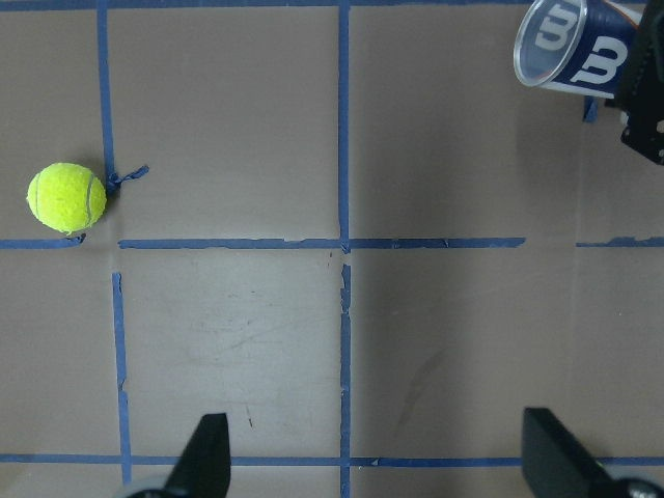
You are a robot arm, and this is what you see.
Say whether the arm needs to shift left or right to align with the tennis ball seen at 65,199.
Looks like left.

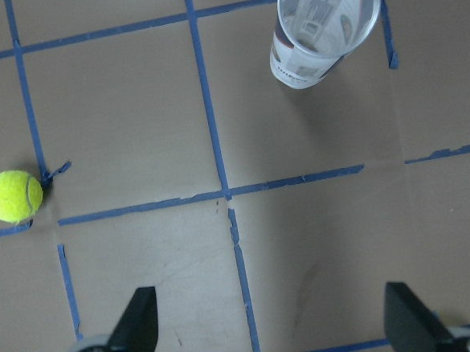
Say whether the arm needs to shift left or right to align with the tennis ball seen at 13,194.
Looks like left.

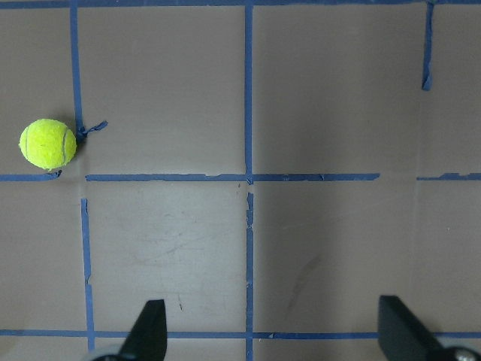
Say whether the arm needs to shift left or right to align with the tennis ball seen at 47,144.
Looks like left.

